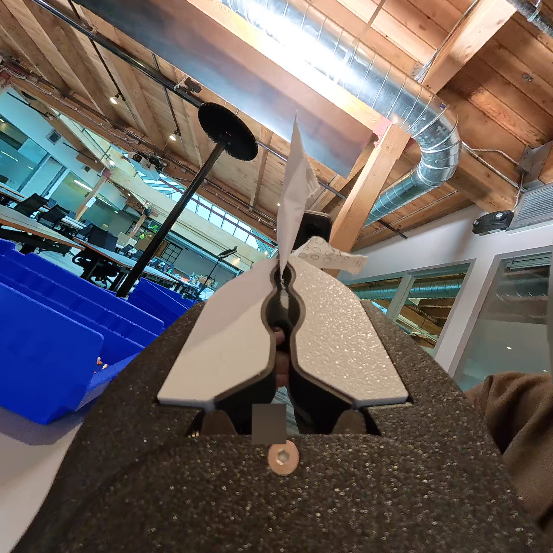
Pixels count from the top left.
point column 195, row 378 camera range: 0.07 metres
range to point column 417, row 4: 1.85 metres
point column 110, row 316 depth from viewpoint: 0.46 metres
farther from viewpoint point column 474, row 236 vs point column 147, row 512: Point column 474, row 236
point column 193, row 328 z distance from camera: 0.09 metres
